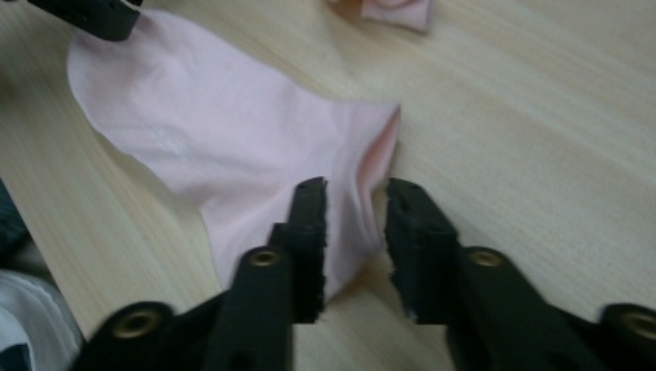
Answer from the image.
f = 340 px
the surface at <647, 243> vs the surface at <444, 218> closest: The surface at <444, 218>.
the surface at <622, 291> depth (from camera): 11 centimeters.
depth order the surface at <133, 207> vs the surface at <471, 127> - farther: The surface at <133, 207>.
depth at the surface at <172, 105>: 16 centimeters.
estimated depth of the surface at <351, 28>: 17 centimeters.
measured distance the surface at <444, 218> to the surface at <471, 127>: 7 centimeters.
